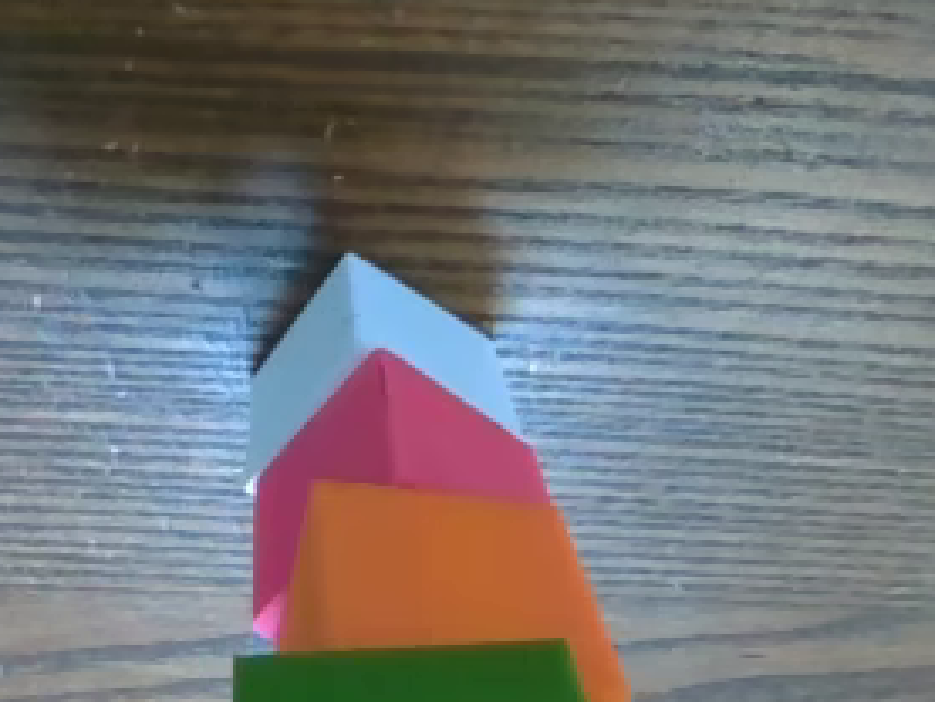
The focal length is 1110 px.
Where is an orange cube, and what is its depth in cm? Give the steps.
Position in the image: (433, 568)
Edges: (301, 549), (602, 624)
Apparent span = √((602 - 301)² + (624 - 549)²) = 310 px
Physical span ≈ 2.8 cm
Distance = focal length × physical span / apparent span = 1110 × 2.8 / 310 = 10.0 cm
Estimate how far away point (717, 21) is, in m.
0.136
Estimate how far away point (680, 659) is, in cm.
19.7
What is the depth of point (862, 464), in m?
0.174
